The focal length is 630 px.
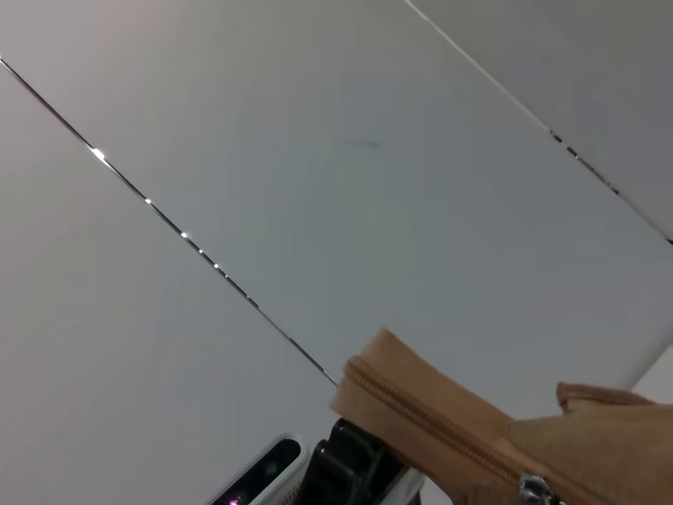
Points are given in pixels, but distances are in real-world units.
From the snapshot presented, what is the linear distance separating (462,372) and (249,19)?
1.609 ft

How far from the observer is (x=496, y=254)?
755 mm

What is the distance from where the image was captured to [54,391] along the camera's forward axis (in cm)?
71.4

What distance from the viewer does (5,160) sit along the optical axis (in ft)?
2.43

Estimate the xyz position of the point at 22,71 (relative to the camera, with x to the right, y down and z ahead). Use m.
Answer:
(-0.375, -0.214, 0.752)

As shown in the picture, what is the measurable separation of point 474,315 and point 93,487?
1.542 ft

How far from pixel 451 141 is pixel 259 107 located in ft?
0.77

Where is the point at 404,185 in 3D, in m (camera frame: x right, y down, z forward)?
(0.072, -0.082, 0.759)

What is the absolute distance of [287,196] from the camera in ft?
2.46

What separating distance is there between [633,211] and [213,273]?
1.652 feet

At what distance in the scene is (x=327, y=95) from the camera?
766 mm

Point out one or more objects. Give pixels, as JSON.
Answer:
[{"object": "slider", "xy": [533, 489]}, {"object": "zipper", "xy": [421, 416]}]

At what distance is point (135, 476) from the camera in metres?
0.71

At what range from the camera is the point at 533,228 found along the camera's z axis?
29.83 inches

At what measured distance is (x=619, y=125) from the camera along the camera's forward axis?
0.72 metres
